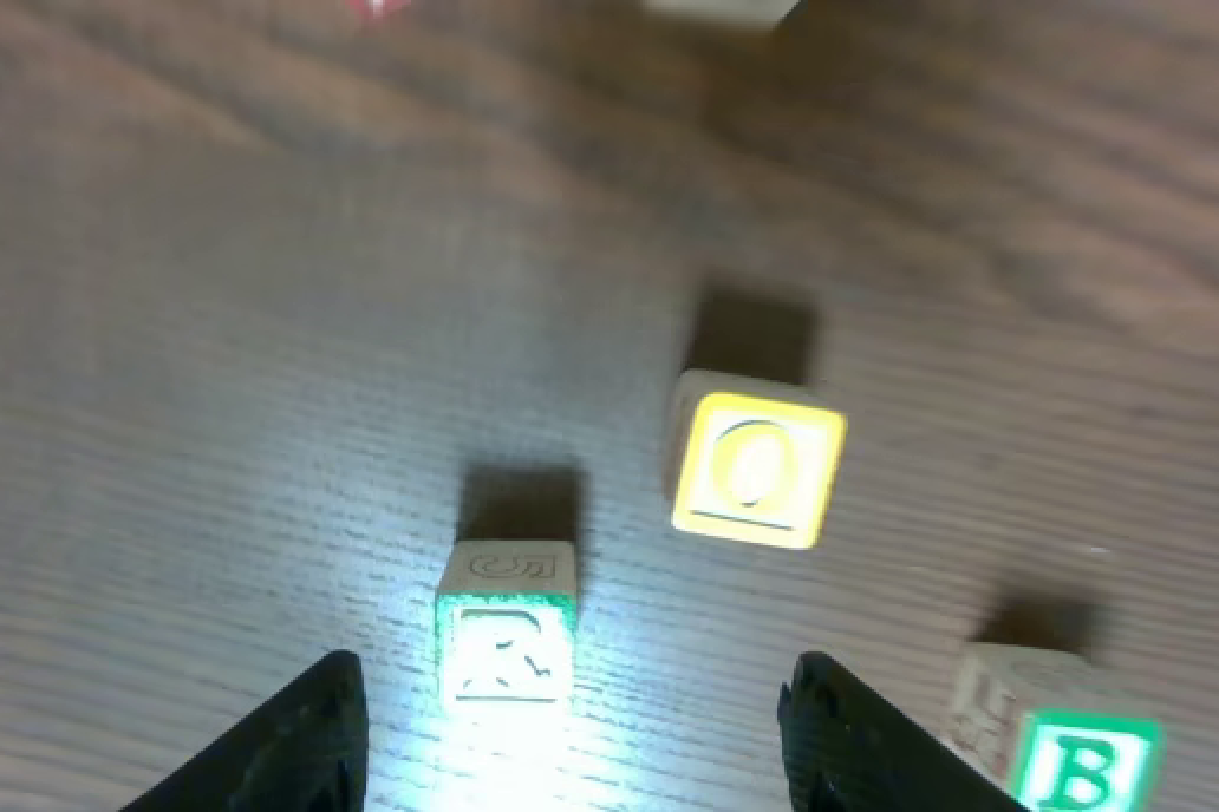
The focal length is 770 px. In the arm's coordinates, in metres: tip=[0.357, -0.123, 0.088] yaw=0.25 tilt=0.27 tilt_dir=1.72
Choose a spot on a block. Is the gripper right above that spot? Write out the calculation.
Block: pixel (1059, 735)
Spot straight below the gripper: (553, 489)
Offset right in the image ≈ 0.112 m
Offset up in the image ≈ -0.047 m
Image right, in the arm's axes = (cos(yaw), sin(yaw)) = (cos(0.25), sin(0.25)) = (0.969, 0.247)
Image up, in the arm's axes = (-sin(yaw), cos(yaw)) = (-0.247, 0.969)
Move = offset right × image right + offset up × image up = 0.112 × (0.969, 0.247) + (-0.047) × (-0.247, 0.969) = (0.120, -0.018) m
Goal = tip + move = (0.357, -0.123) + (0.120, -0.018) = (0.477, -0.141) m
Length of the move = √(0.120² + (-0.018)²) = 0.121 m
Lined up (within 0.02 m)? 0.121 ≥ 0.02, so no
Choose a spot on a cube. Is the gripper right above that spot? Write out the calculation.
Cube: pixel (506, 593)
Spot straight below the gripper: (553, 489)
Offset right in the image ≈ -0.011 m
Offset up in the image ≈ -0.015 m
Image right, in the arm's axes = (cos(yaw), sin(yaw)) = (cos(0.25), sin(0.25)) = (0.969, 0.247)
Image up, in the arm's axes = (-sin(yaw), cos(yaw)) = (-0.247, 0.969)
Move = offset right × image right + offset up × image up = -0.011 × (0.969, 0.247) + (-0.015) × (-0.247, 0.969) = (-0.007, -0.017) m
Goal = tip + move = (0.357, -0.123) + (-0.007, -0.017) = (0.350, -0.140) m
Length of the move = √((-0.007)² + (-0.017)²) = 0.018 m
Lined up (within 0.02 m)? 0.018 < 0.02, so yes
